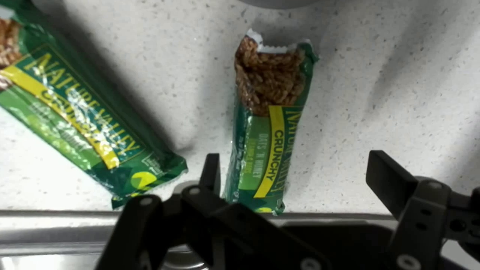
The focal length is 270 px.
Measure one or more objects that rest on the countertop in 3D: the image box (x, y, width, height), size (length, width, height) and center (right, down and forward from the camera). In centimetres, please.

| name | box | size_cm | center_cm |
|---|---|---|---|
| green granola bar | [224, 30, 94, 184] | [11.5, 4.2, 2.6] | [1.3, -0.2, 17.2] |

